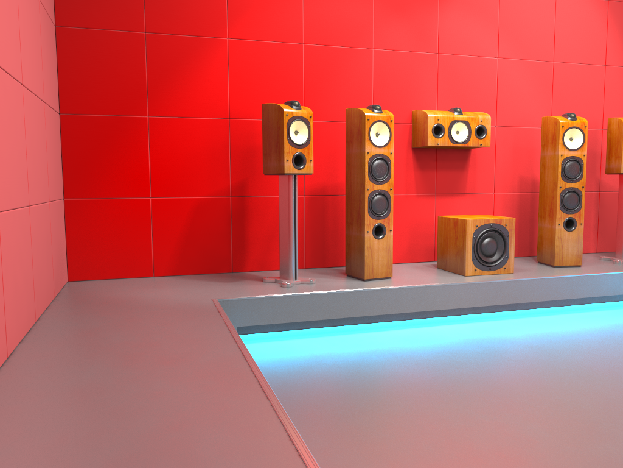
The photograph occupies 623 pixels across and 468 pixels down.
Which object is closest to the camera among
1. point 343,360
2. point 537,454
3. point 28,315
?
point 537,454

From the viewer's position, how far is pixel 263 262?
3.62 metres

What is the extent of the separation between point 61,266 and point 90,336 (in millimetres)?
1121

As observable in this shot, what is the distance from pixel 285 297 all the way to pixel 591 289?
2.02 meters

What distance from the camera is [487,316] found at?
3.38 meters

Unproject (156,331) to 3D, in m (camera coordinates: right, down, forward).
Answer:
(-0.63, 0.39, 2.18)

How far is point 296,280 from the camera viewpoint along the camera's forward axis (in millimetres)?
3151

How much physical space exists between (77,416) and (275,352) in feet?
4.51

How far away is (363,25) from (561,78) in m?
1.67

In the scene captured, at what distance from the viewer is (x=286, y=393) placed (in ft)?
7.14

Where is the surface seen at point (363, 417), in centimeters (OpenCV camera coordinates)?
(19, 66, 195)

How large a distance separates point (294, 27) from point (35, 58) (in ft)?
5.39

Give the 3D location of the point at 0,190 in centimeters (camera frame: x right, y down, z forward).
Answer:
(-106, -15, 184)

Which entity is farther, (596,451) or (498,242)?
(498,242)

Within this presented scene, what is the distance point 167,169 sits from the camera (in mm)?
3382

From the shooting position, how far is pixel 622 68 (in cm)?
434

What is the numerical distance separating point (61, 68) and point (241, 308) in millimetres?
1780

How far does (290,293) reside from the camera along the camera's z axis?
2.89 m

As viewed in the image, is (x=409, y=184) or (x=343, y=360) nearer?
(x=343, y=360)

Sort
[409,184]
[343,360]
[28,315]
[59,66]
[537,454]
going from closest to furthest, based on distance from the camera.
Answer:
[537,454] → [28,315] → [343,360] → [59,66] → [409,184]

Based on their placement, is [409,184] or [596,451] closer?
[596,451]

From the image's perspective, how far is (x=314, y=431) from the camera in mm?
1844

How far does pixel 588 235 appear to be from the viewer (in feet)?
14.4
